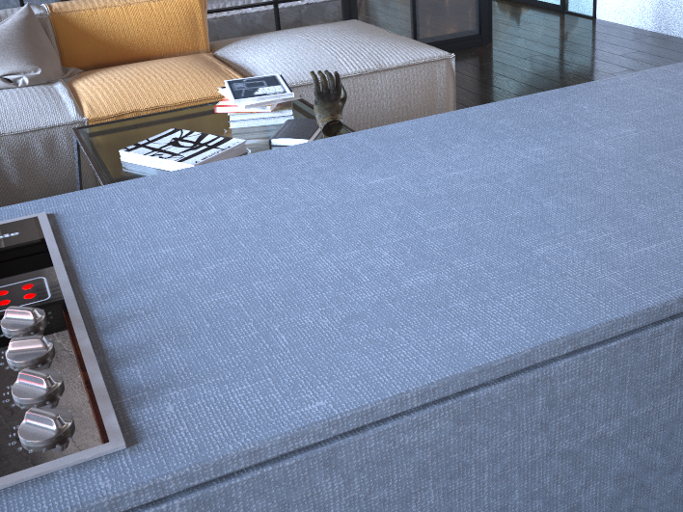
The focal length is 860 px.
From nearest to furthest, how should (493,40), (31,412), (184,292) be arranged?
1. (31,412)
2. (184,292)
3. (493,40)

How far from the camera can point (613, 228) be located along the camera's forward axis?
89 cm

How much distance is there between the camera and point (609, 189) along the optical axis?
98 centimetres

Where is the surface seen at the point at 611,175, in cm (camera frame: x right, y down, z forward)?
(33, -10, 102)

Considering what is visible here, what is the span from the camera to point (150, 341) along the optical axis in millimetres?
764

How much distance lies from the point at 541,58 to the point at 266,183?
13.4ft

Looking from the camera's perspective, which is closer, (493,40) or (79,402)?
(79,402)

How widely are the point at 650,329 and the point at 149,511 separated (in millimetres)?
450

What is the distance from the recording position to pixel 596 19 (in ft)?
18.6

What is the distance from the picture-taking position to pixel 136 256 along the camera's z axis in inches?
36.3

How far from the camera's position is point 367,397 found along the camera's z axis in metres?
0.66

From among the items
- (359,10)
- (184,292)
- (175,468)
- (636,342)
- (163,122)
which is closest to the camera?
(175,468)

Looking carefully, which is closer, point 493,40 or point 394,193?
point 394,193

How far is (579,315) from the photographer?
0.74m

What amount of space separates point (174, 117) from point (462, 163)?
6.49 ft

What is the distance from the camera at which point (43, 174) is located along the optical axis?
312 cm

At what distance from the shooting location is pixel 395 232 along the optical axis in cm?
92

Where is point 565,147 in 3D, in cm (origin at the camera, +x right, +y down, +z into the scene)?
(30, -14, 112)

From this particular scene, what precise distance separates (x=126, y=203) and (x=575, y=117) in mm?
643

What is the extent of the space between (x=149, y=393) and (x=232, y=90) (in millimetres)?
2212

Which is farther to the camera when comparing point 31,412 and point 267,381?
point 267,381

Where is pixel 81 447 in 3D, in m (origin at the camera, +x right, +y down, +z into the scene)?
(-0.19, 0.14, 0.63)

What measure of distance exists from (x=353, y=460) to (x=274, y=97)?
7.08 ft
